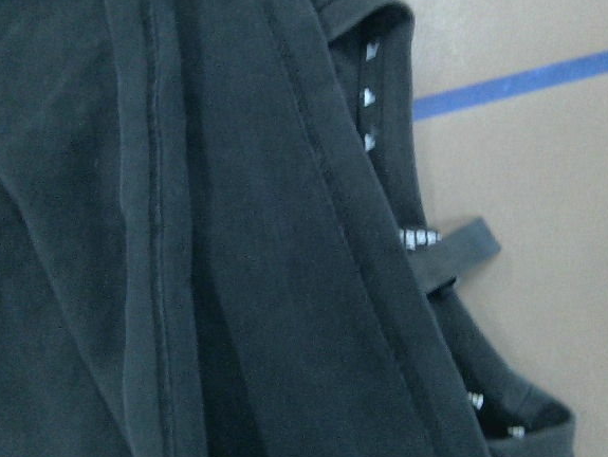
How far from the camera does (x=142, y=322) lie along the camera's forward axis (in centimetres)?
18.9

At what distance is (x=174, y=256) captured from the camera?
0.625ft

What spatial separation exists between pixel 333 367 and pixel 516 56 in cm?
15.5

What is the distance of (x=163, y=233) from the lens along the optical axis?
19.1 centimetres

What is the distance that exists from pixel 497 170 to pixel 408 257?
0.059 meters

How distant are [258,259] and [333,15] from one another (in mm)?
104

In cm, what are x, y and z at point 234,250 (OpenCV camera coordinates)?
(-2.7, 0.8, 19.1)

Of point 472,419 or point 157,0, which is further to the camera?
point 157,0

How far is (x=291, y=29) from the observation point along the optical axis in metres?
0.198

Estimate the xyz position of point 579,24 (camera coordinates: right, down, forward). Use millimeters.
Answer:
(122, -90, 212)

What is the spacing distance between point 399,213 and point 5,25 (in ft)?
0.629

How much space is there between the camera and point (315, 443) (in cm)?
18.0

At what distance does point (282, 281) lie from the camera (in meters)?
0.188

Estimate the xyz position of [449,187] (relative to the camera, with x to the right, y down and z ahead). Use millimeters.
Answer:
(62, -17, 207)

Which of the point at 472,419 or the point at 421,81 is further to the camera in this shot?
the point at 421,81

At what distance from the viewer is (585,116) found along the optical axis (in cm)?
20.7

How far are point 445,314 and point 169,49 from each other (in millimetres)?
155

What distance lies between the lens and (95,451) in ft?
0.633

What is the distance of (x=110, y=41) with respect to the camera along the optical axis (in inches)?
8.33

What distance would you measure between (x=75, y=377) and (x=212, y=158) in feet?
0.336

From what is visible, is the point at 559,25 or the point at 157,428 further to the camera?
the point at 559,25
